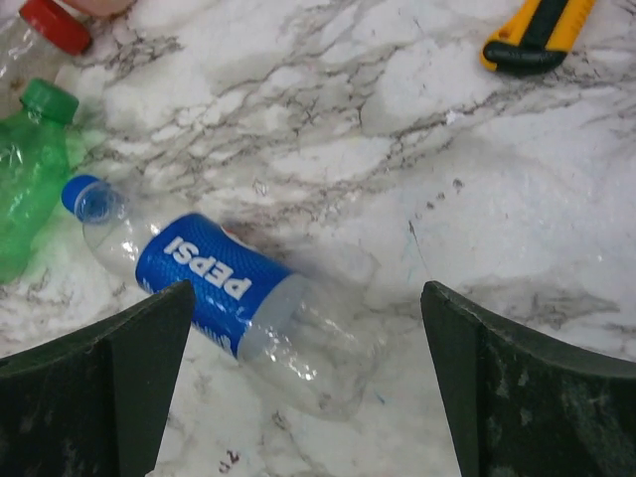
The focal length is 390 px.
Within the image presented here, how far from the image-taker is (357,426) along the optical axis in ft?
0.777

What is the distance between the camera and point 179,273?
8.10 inches

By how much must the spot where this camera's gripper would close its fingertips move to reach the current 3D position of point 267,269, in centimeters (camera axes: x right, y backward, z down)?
(-2.2, -5.7, -0.4)

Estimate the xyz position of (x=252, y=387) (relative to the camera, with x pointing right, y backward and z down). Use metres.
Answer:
(-0.045, -0.258, 0.097)

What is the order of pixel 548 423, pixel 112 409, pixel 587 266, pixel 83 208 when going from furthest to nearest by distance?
pixel 83 208 → pixel 587 266 → pixel 112 409 → pixel 548 423

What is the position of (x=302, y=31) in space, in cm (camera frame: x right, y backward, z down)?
(-1.2, -24.3, -13.2)

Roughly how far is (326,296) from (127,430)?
14.7 centimetres

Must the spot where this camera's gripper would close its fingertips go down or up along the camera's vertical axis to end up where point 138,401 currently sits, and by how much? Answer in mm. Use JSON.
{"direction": "down", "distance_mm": 25}

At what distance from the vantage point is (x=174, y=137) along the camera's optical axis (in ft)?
0.896

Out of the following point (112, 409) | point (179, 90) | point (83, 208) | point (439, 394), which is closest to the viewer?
point (112, 409)

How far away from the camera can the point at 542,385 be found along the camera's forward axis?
68mm

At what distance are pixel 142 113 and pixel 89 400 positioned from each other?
247 mm

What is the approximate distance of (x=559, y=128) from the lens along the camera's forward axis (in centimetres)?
20.2

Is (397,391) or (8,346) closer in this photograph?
(397,391)

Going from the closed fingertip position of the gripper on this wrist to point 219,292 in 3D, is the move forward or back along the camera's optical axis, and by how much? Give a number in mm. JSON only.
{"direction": "forward", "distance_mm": 49}

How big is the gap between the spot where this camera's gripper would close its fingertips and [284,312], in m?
0.056

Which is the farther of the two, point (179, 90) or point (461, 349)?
point (179, 90)

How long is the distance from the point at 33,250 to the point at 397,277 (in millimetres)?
295

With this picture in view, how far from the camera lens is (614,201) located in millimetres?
195

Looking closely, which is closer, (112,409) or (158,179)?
(112,409)

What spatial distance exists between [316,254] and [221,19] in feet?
0.564

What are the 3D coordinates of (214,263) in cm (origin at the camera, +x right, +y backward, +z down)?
(-5.6, -20.5, 1.2)

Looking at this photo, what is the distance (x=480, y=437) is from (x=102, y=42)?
1.136 feet

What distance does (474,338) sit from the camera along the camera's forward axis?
9.8cm

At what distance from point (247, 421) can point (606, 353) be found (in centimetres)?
21.5

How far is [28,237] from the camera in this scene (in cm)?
29.4

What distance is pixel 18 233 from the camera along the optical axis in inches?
11.14
